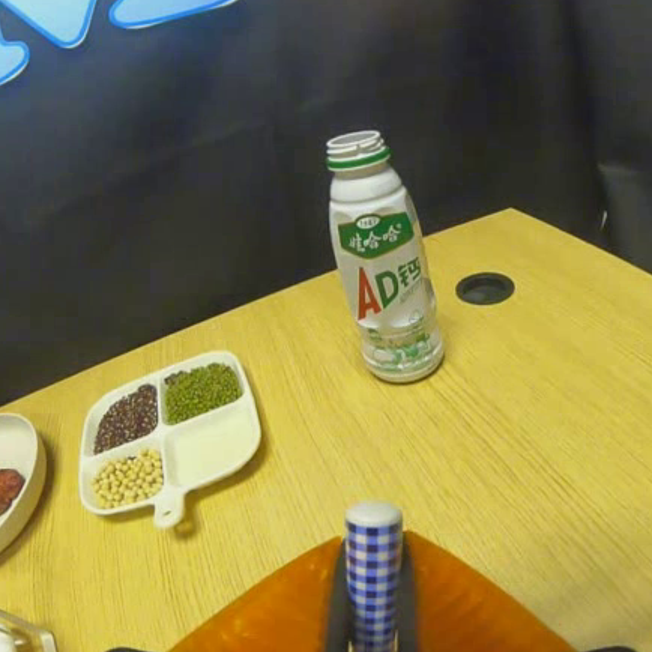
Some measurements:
Hit the small white tray at x=209, y=443 from its right side, as seen in the image: would it move toward the picture's middle?

no

After a pan to centre the small white tray at x=209, y=443 that goes twice as far as needed, on which side of centre does the small white tray at x=209, y=443 end up, left or right?

right

